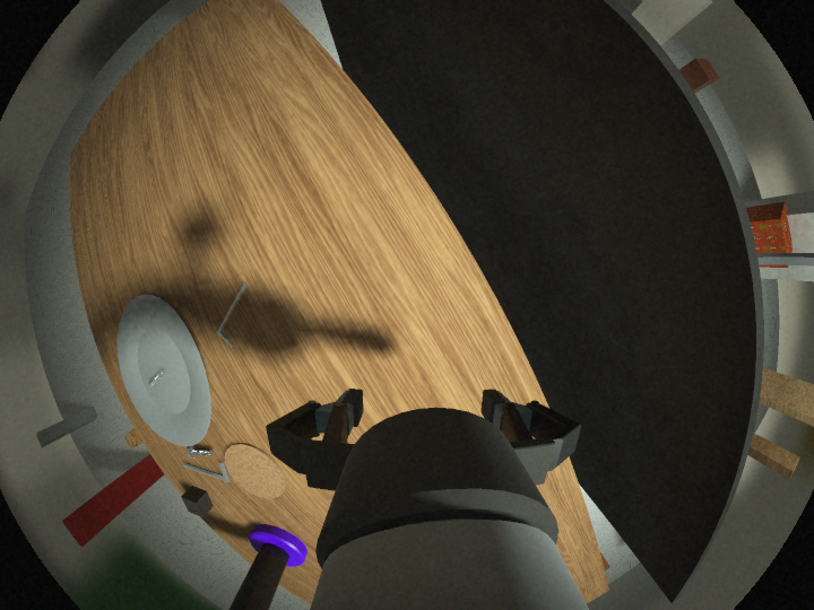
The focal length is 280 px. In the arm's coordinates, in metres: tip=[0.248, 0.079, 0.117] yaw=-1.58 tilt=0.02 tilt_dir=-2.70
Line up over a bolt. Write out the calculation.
Bolt: at (195, 451)
Where the gripper would land: (417, 360)
Error right in the image ≈ -0.284 m
Error up in the image ≈ -0.143 m
Image right, in the arm's axes = (cos(yaw), sin(yaw)) = (cos(-1.58), sin(-1.58)) = (-0.009, -1.000)
Image up, in the arm's axes = (-sin(yaw), cos(yaw)) = (1.000, -0.009)
Move = error right × image right + error up × image up = -0.284 × (-0.009, -1.000) + (-0.143) × (1.000, -0.009) = (-0.140, 0.285) m
Goal = tip + move = (0.248, 0.079) + (-0.140, 0.285) = (0.108, 0.364) m
Distance to move = √((-0.140)² + 0.285²) = 0.318 m
Lined up already (within 0.02 m)? 0.318 ≥ 0.02, so no
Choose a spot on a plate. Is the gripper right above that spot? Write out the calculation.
Plate: at (173, 354)
Where the gripper would land: (417, 360)
Error right in the image ≈ -0.292 m
Error up in the image ≈ -0.012 m (measured in the arm's xy plane; from this camera angle, the point appears above the landing spot)
Image right, in the arm's axes = (cos(yaw), sin(yaw)) = (cos(-1.58), sin(-1.58)) = (-0.009, -1.000)
Image up, in the arm's axes = (-sin(yaw), cos(yaw)) = (1.000, -0.009)
Move = error right × image right + error up × image up = -0.292 × (-0.009, -1.000) + (-0.012) × (1.000, -0.009) = (-0.009, 0.292) m
Goal = tip + move = (0.248, 0.079) + (-0.009, 0.292) = (0.239, 0.371) m
Distance to move = √((-0.009)² + 0.292²) = 0.292 m
Lined up (within 0.02 m)? 0.292 ≥ 0.02, so no
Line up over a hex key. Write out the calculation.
Hex key: at (228, 314)
Where the gripper would land: (417, 360)
Error right in the image ≈ -0.192 m
Error up in the image ≈ 0.039 m
Image right, in the arm's axes = (cos(yaw), sin(yaw)) = (cos(-1.58), sin(-1.58)) = (-0.009, -1.000)
Image up, in the arm's axes = (-sin(yaw), cos(yaw)) = (1.000, -0.009)
Move = error right × image right + error up × image up = -0.192 × (-0.009, -1.000) + 0.039 × (1.000, -0.009) = (0.041, 0.192) m
Goal = tip + move = (0.248, 0.079) + (0.041, 0.192) = (0.289, 0.271) m
Distance to move = √(0.041² + 0.192²) = 0.196 m
Lined up already (within 0.02 m)? 0.196 ≥ 0.02, so no
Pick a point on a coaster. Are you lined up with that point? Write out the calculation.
Coaster: at (254, 470)
Where the gripper would land: (417, 360)
Error right in the image ≈ -0.194 m
Error up in the image ≈ -0.154 m
Image right, in the arm's axes = (cos(yaw), sin(yaw)) = (cos(-1.58), sin(-1.58)) = (-0.009, -1.000)
Image up, in the arm's axes = (-sin(yaw), cos(yaw)) = (1.000, -0.009)
Move = error right × image right + error up × image up = -0.194 × (-0.009, -1.000) + (-0.154) × (1.000, -0.009) = (-0.152, 0.195) m
Goal = tip + move = (0.248, 0.079) + (-0.152, 0.195) = (0.096, 0.274) m
Distance to move = √((-0.152)² + 0.195²) = 0.247 m
Lined up (within 0.02 m)? 0.247 ≥ 0.02, so no
